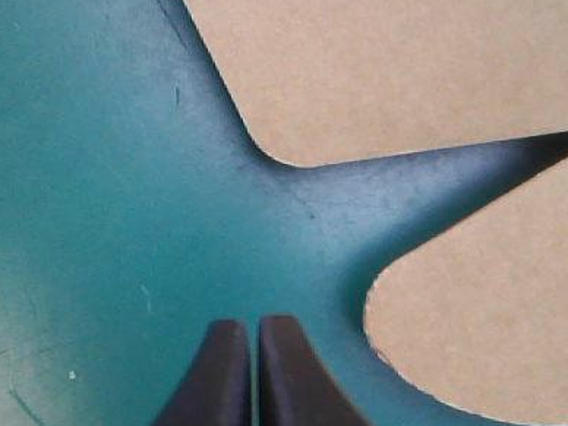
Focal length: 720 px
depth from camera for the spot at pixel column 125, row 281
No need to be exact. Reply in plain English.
The camera is separated from the spot at pixel column 125, row 281 by 23 cm.
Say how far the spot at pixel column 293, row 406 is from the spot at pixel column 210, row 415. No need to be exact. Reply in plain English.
The 3D distance between the spot at pixel column 293, row 406 and the spot at pixel column 210, row 415 comes to 1 cm.
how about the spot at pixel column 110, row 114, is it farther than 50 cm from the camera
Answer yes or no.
no
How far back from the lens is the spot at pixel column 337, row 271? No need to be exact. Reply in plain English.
From the viewpoint of this photo, the spot at pixel column 337, row 271 is 23 cm away.
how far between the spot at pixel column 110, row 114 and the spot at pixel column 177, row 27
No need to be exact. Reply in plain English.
Measured in 3D, the distance from the spot at pixel column 110, row 114 to the spot at pixel column 177, row 27 is 3 cm.
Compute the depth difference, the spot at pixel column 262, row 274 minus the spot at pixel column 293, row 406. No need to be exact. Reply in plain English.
Relative to the spot at pixel column 293, row 406, the spot at pixel column 262, row 274 is further back by 14 cm.
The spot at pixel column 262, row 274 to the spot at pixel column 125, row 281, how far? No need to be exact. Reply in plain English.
The distance of the spot at pixel column 262, row 274 from the spot at pixel column 125, row 281 is about 4 cm.
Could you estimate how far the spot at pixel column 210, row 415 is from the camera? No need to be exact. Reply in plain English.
The depth at the spot at pixel column 210, row 415 is 9 cm.
